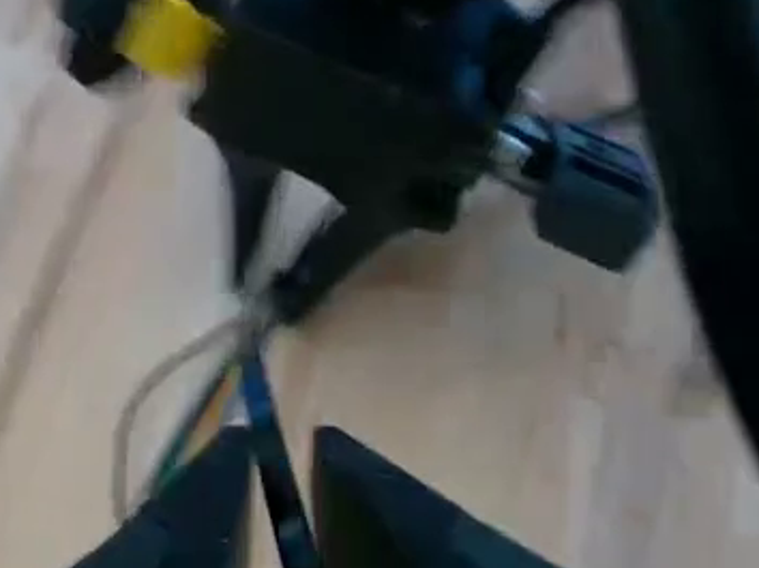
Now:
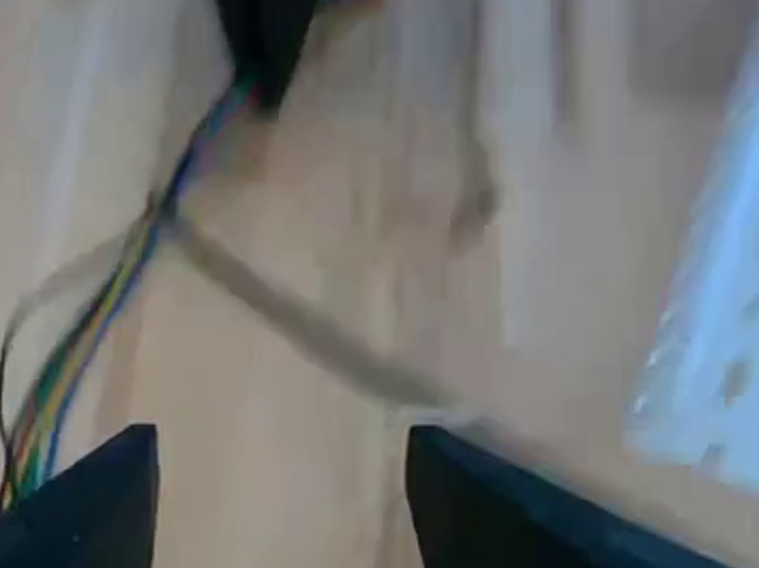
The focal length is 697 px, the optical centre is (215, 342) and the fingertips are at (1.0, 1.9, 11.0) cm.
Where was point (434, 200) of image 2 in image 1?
[653, 350]
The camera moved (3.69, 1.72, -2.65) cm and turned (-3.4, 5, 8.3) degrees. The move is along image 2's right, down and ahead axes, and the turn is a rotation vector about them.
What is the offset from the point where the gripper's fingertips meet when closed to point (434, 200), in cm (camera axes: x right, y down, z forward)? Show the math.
In image 1: (653, 350)
Lens distortion: small
Without the rotation = (653, 350) rotated by (3.4, -5, -8.3) degrees = (568, 253)
Parallax in x = 568 - 434 = 134 px
Pixels from centre = 568 - 215 = 353 px
Depth = (focal length · move right - pixels from centre · move ahead) / parallax = (697 · 3.69 - 353 · (-2.65)) / 134 = (2571.93 - (-935.45)) / 134 = 3507.38 / 134 = 26.2 cm
Right of the camera = (x - centre x) · depth / focal length = (434 - 215) · 26.2 / 697 = 8.2 cm
Down from the camera = (y - centre y) · depth / focal length = (200 - 342) · 26.2 / 697 = -5.3 cm
From the fingertips = (right, down, depth) - fingertips = (8.2, -5.3, 26.2) - (1.0, 1.9, 11.0) = (7.2, -7.2, 15.2) cm
Between the fingers? no
